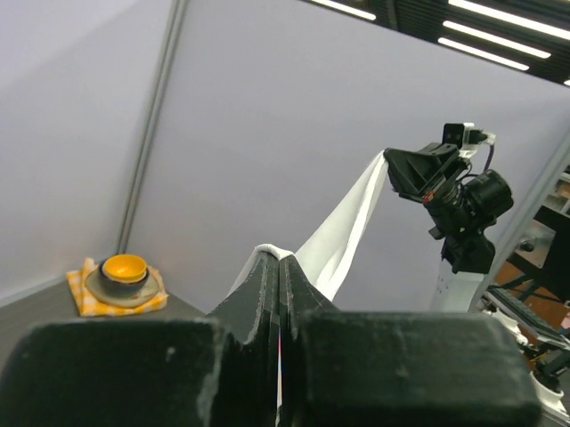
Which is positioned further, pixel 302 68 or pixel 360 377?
pixel 302 68

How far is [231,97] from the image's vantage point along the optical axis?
3.155 ft

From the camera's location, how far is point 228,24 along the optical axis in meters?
0.922

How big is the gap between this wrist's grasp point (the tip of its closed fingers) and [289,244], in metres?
0.840

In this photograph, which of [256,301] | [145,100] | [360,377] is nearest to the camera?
[360,377]

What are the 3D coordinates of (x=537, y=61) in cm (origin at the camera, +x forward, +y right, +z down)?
(356.4, 259.3, -158.6)

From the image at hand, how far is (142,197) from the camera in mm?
1141

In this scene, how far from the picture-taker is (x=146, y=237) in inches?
46.05

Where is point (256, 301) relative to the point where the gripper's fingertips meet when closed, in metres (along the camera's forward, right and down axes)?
(-0.061, -0.004, 0.003)

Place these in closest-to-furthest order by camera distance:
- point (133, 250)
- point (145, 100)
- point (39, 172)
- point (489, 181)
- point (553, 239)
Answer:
point (489, 181)
point (39, 172)
point (553, 239)
point (145, 100)
point (133, 250)

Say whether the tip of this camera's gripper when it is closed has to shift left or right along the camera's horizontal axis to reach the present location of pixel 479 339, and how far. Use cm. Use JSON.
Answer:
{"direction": "right", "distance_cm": 2.2}

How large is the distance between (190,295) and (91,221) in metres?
0.374

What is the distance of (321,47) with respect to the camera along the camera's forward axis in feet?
2.788

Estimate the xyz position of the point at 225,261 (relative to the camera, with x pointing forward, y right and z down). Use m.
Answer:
(1.074, -0.184, 0.140)

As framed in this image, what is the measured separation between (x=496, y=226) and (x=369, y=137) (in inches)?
14.31

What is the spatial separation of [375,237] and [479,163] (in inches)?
11.40

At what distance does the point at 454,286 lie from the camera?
59.9 cm

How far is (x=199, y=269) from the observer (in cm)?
111.4

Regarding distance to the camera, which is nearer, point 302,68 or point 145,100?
point 302,68

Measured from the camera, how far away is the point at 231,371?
42 millimetres

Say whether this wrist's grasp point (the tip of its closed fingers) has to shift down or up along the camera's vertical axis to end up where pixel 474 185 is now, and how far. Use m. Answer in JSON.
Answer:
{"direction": "up", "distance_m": 0.066}

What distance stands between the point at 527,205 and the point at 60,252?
1.192 m

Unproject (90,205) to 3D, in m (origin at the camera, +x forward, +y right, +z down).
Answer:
(1.007, -0.567, -0.030)

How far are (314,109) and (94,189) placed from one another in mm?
659

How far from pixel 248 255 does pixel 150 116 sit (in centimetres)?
51.7

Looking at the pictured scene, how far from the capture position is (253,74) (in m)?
0.925

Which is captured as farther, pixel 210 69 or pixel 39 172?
pixel 210 69
